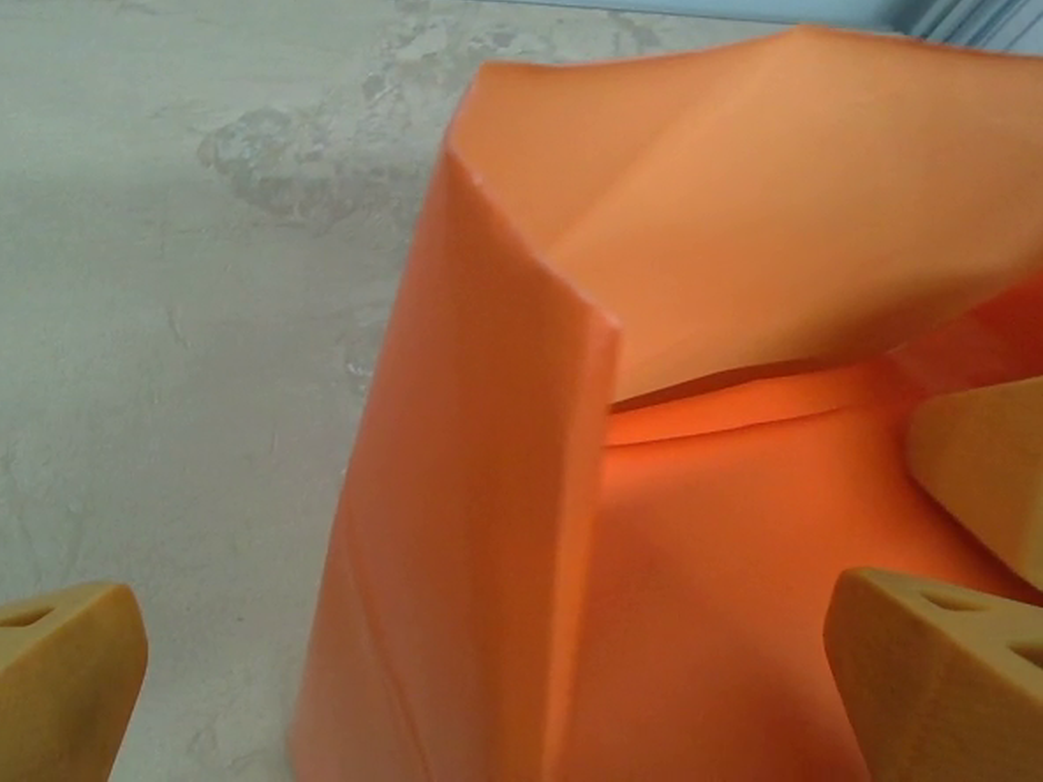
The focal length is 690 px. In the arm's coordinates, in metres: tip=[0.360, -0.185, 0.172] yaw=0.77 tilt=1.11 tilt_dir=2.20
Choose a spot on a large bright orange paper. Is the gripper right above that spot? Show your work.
Large bright orange paper: pixel (696, 231)
Going straight down, the gripper lands at: (336, 744)
Gap right in the picture: about 0.023 m
Gap up in the picture: about 0.047 m
Picture right, in the arm's axes = (cos(yaw), sin(yaw)) = (cos(0.77), sin(0.77)) = (0.718, 0.696)
Picture up, in the arm's axes = (-sin(yaw), cos(yaw)) = (-0.696, 0.718)
Move = gap right * picture right + gap up * picture up = 0.023 * (0.718, 0.696) + 0.047 * (-0.696, 0.718) = (-0.016, 0.050) m
New position = tip + move = (0.360, -0.185) + (-0.016, 0.050) = (0.344, -0.135) m
Distance to move = sqrt((-0.016)^2 + 0.050^2) = 0.052 m
Lined up (within 0.02 m)? 0.052 >= 0.02, so no
